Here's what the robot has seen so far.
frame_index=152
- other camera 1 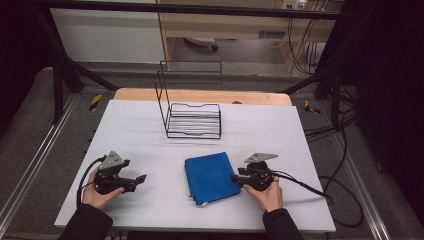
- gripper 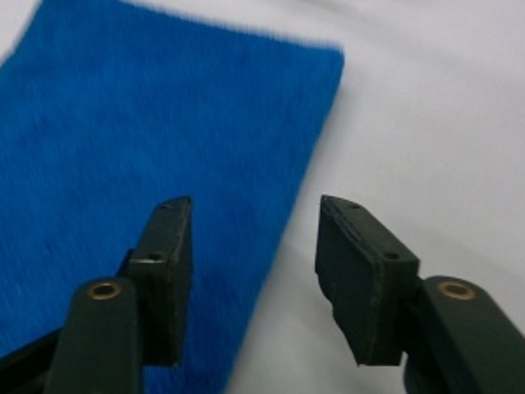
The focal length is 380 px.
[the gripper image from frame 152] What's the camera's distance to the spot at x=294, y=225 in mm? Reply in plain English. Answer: Roughly 139 millimetres.
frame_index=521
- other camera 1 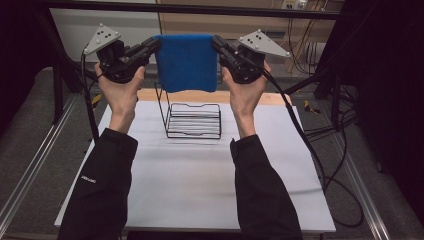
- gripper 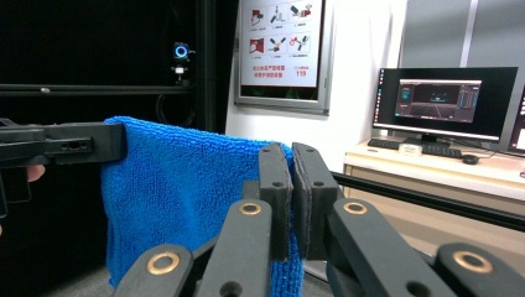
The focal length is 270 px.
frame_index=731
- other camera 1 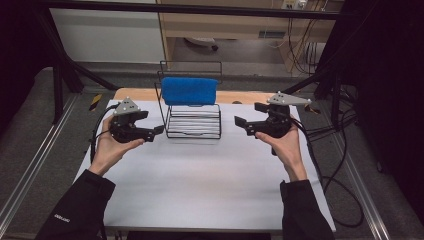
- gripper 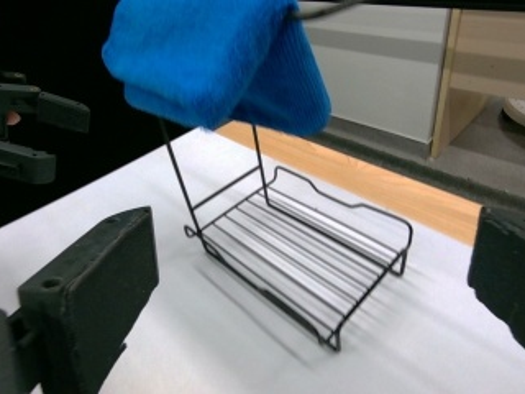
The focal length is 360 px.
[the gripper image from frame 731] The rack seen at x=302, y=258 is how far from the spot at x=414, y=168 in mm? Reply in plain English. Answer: About 1248 millimetres, straight-line.
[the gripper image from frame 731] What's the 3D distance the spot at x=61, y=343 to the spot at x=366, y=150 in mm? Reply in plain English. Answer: It's about 1682 millimetres.
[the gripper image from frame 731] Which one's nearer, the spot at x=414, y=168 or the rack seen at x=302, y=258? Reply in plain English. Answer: The rack seen at x=302, y=258 sits closer.
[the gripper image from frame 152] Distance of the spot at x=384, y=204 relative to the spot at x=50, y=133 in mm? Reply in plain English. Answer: approx 145 millimetres
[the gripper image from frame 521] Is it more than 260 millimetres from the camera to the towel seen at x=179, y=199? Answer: no
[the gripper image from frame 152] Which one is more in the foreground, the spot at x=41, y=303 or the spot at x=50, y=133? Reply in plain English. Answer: That would be the spot at x=41, y=303.
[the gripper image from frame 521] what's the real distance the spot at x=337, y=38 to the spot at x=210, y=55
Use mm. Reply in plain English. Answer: ~635 millimetres
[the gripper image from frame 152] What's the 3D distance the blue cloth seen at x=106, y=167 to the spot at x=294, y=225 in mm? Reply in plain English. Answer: approx 82 millimetres
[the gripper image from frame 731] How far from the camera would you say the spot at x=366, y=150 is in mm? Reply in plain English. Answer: I'd say 1642 millimetres.
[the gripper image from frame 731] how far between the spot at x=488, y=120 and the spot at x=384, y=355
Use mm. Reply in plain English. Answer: Around 1763 millimetres, point to point.
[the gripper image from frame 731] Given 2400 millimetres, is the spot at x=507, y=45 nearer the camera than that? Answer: yes
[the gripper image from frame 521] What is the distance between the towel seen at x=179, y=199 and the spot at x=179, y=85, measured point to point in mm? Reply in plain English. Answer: roughly 1357 millimetres
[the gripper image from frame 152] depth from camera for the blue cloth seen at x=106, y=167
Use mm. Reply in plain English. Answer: I'd estimate 155 millimetres.
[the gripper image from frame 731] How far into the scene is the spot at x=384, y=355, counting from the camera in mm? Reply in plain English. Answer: That's 299 millimetres.
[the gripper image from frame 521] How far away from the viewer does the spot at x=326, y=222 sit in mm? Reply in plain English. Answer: Maybe 82 millimetres.
